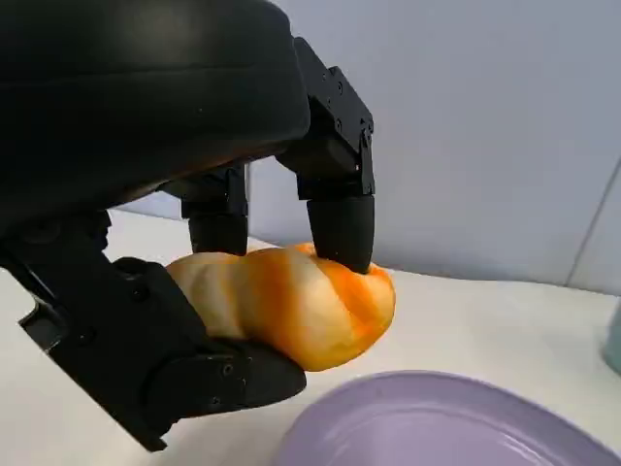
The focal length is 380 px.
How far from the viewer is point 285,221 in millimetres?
489

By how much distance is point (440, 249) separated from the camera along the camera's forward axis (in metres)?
0.46

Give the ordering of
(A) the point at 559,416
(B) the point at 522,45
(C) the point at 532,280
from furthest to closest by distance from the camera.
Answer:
(C) the point at 532,280
(B) the point at 522,45
(A) the point at 559,416

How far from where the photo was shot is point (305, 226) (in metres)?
0.49

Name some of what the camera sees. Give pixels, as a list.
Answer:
- roll (292,302)

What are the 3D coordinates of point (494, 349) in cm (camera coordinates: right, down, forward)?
(15.5, 10.1, 33.0)

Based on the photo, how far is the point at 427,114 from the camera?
1.313 ft

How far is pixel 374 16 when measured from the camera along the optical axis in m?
0.37

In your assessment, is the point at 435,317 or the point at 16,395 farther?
the point at 435,317

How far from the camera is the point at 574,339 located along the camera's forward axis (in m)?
0.36

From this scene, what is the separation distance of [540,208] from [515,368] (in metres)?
0.20

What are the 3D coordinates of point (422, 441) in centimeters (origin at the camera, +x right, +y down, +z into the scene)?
(6.4, 12.3, 22.5)

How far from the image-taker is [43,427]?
219mm

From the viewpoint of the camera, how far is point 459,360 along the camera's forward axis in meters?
0.31

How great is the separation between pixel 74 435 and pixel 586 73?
49.8cm

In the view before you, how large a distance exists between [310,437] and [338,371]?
81 millimetres

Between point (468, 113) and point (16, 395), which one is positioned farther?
point (468, 113)

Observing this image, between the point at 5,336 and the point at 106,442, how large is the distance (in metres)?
0.14
